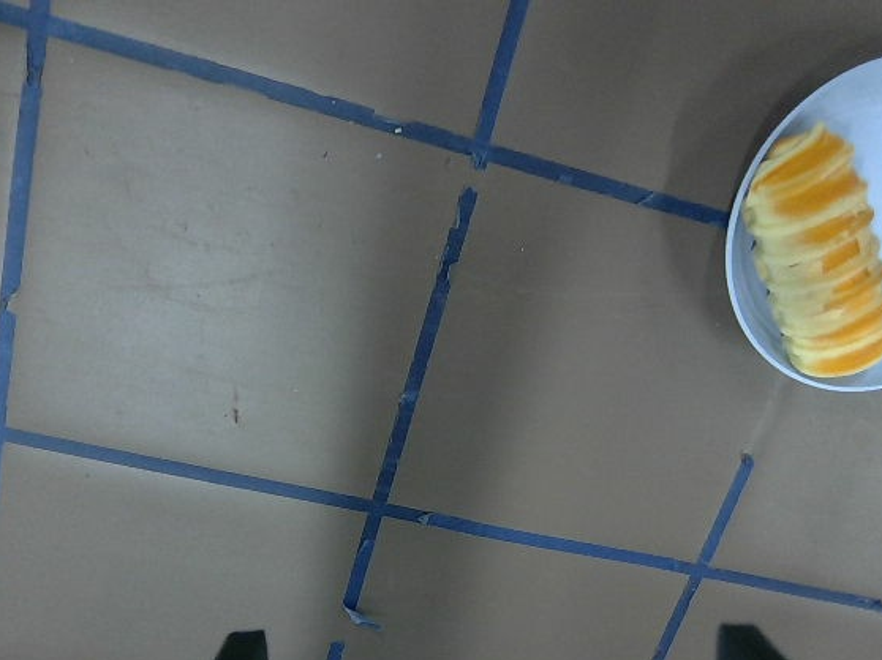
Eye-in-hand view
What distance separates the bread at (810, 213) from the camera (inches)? The depth is 15.7 in.
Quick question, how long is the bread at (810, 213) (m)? Roughly 0.147 m at its longest.
